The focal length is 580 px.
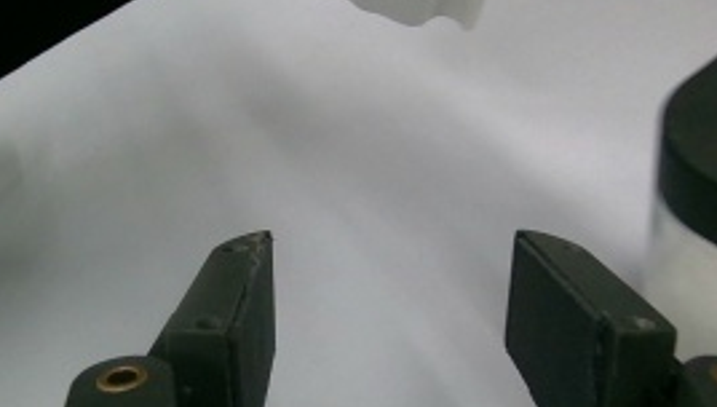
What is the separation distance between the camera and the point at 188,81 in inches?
12.46

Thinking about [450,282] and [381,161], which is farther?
[381,161]

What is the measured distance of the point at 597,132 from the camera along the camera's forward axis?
209 mm

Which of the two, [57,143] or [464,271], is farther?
[57,143]

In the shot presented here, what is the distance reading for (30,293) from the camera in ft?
0.793

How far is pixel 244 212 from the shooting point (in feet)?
0.771

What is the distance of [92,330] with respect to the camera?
0.217m

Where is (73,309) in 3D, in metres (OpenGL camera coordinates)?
(-0.114, -0.042, -0.227)

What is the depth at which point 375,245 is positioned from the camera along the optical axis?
0.204 meters

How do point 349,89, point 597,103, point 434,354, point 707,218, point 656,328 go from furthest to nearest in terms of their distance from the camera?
point 349,89 → point 597,103 → point 434,354 → point 707,218 → point 656,328

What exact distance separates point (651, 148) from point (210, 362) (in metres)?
0.176

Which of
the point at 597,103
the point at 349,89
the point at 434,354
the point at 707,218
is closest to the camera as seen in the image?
the point at 707,218

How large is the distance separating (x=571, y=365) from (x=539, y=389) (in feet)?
0.041

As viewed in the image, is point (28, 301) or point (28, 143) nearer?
point (28, 301)

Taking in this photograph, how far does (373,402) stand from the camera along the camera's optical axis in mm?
165

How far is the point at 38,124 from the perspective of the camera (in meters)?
0.336

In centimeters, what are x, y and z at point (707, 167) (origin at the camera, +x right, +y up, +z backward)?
(5.3, 0.5, -8.9)

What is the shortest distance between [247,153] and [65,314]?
0.100 m

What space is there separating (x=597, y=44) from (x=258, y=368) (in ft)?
0.690

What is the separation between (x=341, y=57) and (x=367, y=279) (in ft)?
0.441

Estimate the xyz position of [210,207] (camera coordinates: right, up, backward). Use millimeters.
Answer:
(-62, -2, -243)

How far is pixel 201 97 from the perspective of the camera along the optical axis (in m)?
0.301

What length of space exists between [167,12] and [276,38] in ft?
0.361
